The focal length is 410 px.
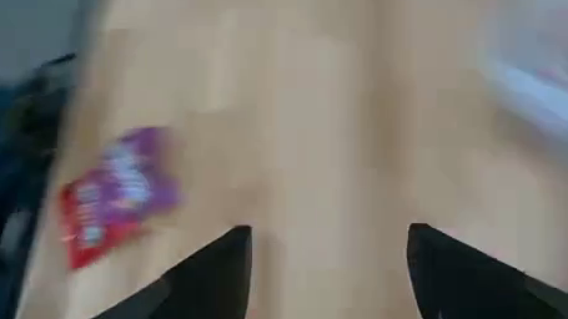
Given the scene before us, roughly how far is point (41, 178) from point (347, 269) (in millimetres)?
304

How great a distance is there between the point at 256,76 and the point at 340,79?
0.246ft

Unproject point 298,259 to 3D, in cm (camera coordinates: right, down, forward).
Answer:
(1.1, 6.9, 27.8)

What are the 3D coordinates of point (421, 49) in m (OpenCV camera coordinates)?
(0.107, -0.086, 0.316)

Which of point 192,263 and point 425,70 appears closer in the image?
point 192,263

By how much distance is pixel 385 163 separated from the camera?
0.941ft

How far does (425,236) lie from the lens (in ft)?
0.31

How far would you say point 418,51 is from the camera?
1.038 ft

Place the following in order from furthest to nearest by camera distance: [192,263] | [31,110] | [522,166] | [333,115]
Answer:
[31,110], [333,115], [522,166], [192,263]

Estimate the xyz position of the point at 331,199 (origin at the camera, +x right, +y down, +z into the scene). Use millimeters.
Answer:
(34, 29, 289)

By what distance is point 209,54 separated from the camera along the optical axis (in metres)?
0.39

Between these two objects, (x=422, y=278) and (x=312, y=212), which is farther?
(x=312, y=212)

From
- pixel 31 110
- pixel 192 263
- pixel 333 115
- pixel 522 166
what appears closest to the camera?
pixel 192 263

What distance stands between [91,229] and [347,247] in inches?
8.58

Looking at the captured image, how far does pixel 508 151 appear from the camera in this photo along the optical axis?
263 mm

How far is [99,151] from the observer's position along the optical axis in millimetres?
379

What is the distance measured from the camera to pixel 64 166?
38.4 centimetres

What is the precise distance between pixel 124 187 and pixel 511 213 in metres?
0.30

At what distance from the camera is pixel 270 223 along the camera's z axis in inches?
11.65

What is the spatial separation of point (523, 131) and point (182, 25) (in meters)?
0.32

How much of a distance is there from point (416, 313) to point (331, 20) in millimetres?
247

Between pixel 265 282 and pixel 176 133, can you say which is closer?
pixel 265 282

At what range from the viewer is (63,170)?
0.38 metres
